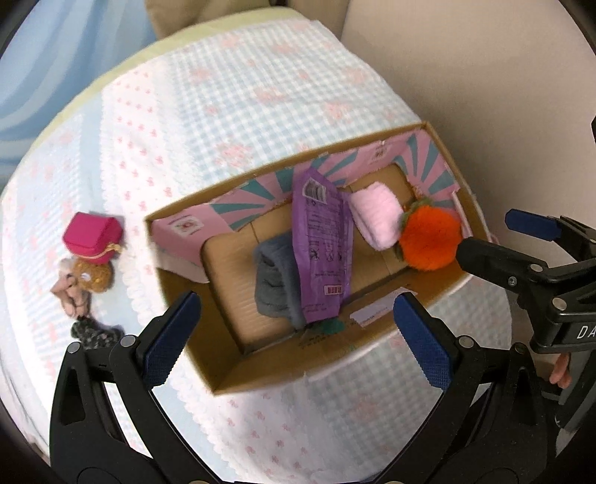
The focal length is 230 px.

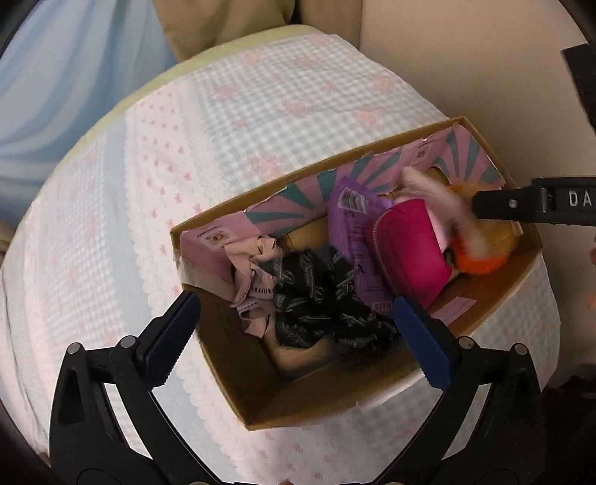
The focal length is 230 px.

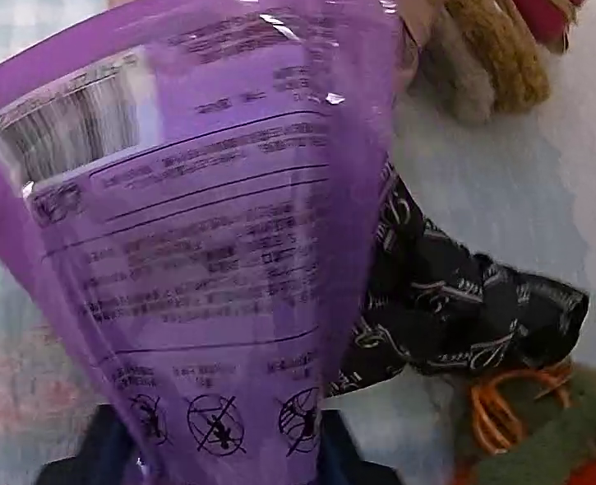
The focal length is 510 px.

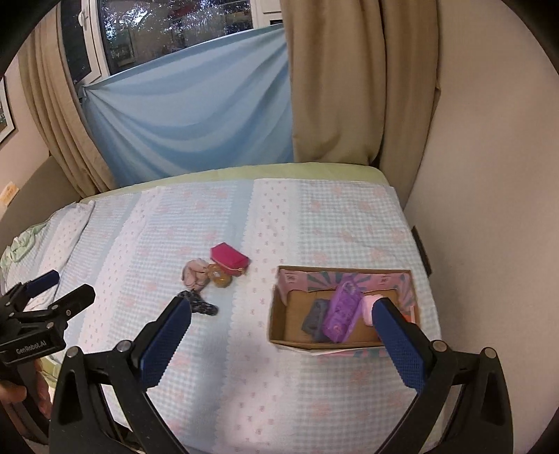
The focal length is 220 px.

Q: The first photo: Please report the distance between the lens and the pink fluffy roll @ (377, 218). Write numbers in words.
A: Nine inches.
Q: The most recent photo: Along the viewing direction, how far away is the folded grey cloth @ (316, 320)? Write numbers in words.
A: Seventeen inches.
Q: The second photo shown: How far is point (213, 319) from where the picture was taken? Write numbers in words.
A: Six inches.
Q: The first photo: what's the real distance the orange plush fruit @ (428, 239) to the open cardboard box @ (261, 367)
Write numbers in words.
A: Eight inches.
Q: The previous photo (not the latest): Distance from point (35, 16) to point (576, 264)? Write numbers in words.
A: Seven inches.
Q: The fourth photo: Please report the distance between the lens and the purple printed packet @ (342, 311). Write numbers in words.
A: Seventeen inches.
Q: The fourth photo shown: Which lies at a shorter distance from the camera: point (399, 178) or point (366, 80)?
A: Point (366, 80).
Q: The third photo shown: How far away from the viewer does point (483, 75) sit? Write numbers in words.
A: Six inches.
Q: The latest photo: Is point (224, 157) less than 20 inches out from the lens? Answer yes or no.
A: No.
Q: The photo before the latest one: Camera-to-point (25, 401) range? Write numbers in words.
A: Three inches.
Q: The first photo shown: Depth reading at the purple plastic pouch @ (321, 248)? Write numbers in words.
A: Eight inches.
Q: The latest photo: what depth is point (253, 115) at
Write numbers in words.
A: Thirty-four inches.
